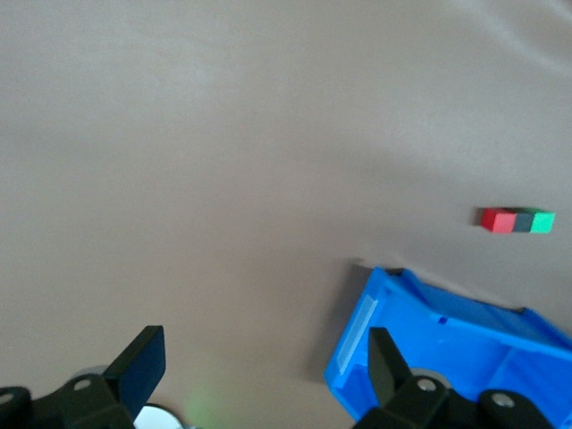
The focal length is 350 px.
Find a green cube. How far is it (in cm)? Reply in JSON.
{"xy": [542, 221], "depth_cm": 57.2}
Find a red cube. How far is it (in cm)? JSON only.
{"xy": [499, 221], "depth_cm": 56.7}
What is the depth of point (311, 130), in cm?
54.1
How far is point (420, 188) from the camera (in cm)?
57.2
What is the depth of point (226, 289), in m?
0.618
